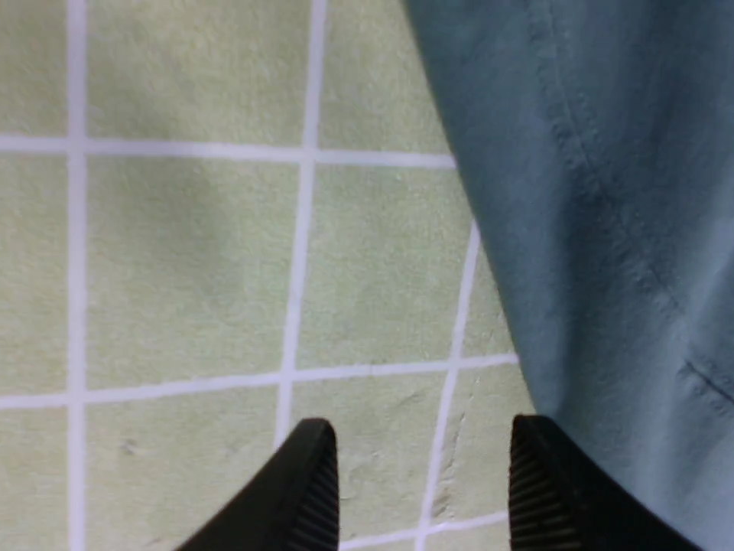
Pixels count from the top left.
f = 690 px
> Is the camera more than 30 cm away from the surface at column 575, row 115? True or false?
False.
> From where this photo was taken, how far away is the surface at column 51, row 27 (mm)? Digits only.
117
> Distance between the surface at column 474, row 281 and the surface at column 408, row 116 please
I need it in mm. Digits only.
41
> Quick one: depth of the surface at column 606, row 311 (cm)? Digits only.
16.5
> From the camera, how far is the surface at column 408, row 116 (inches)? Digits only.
5.6
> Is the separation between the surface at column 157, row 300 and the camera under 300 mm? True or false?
True.
